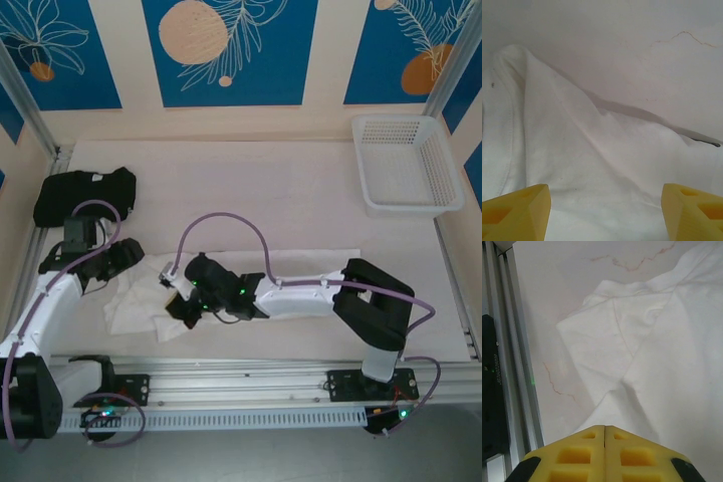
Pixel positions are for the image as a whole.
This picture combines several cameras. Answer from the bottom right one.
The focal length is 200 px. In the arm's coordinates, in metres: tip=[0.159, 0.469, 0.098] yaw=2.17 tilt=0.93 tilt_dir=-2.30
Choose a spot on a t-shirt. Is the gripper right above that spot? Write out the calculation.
T-shirt: at (697, 342)
Spot straight below the gripper: (637, 444)
Offset right in the picture ≈ 0.057 m
Offset up in the picture ≈ 0.074 m
Picture right, in the arm's axes = (cos(yaw), sin(yaw)) = (cos(2.17), sin(2.17)) = (-0.564, 0.826)
Picture up, in the arm's axes = (-sin(yaw), cos(yaw)) = (-0.826, -0.564)
Move = offset right · picture right + offset up · picture up = 0.057 · (-0.564, 0.826) + 0.074 · (-0.826, -0.564) = (-0.093, 0.005) m
Target = tip + move = (0.159, 0.469) + (-0.093, 0.005) = (0.066, 0.474) m
Distance to move = √((-0.093)² + 0.005²) = 0.093 m
Lined up (within 0.02 m)? 0.093 ≥ 0.02, so no
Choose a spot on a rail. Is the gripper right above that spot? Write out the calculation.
Rail: at (504, 342)
Spot straight below the gripper: (637, 444)
Offset right in the picture ≈ -0.169 m
Offset up in the picture ≈ 0.127 m
Picture right, in the arm's axes = (cos(yaw), sin(yaw)) = (cos(2.17), sin(2.17)) = (-0.564, 0.826)
Picture up, in the arm's axes = (-sin(yaw), cos(yaw)) = (-0.826, -0.564)
Move = offset right · picture right + offset up · picture up = -0.169 · (-0.564, 0.826) + 0.127 · (-0.826, -0.564) = (-0.010, -0.211) m
Target = tip + move = (0.159, 0.469) + (-0.010, -0.211) = (0.149, 0.258) m
Distance to move = √((-0.010)² + (-0.211)²) = 0.211 m
Lined up (within 0.02 m)? 0.211 ≥ 0.02, so no
